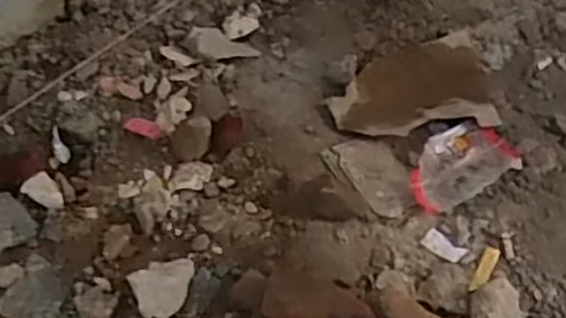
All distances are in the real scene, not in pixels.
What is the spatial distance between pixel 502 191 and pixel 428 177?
0.087 meters

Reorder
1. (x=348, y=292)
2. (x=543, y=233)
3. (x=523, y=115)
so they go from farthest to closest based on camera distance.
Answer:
1. (x=523, y=115)
2. (x=543, y=233)
3. (x=348, y=292)

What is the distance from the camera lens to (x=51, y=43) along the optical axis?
986mm

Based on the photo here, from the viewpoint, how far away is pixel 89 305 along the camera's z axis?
0.782 m

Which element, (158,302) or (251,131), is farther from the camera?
(251,131)

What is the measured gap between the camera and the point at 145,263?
2.724ft

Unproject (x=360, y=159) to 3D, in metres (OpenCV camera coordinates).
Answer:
(0.092, 0.001, 0.897)

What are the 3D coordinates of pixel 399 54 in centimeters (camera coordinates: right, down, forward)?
(15.2, -13.7, 99.1)

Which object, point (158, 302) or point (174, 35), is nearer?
point (158, 302)

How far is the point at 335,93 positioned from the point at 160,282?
0.340m

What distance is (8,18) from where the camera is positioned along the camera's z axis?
36.57 inches

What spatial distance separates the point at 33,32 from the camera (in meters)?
0.972

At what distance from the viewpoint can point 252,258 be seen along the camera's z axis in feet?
2.695

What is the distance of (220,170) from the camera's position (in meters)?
0.876

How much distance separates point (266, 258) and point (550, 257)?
0.319 m

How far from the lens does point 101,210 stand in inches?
33.38

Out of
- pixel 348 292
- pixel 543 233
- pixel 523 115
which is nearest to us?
pixel 348 292

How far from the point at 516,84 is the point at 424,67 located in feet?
0.402

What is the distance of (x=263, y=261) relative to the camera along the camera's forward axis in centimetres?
82.1

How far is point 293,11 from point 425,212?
362 millimetres

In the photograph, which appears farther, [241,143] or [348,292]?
[241,143]

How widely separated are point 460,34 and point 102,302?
0.587 meters

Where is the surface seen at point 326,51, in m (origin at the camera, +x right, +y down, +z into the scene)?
(0.056, -0.141, 0.991)
